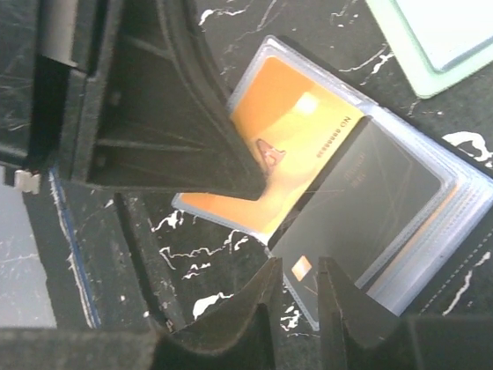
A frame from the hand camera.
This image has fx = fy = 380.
> Sweeping upward from the bottom border of the picture, would the thin black-grey credit card located at <377, 185> be reached after the orange credit card located at <294, 121>? Format: JSON
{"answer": "no"}
> Is there more horizontal room between the thin black-grey credit card located at <377, 185> and the left edge of the photo than between it and the right edge? Format: JSON
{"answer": "yes"}
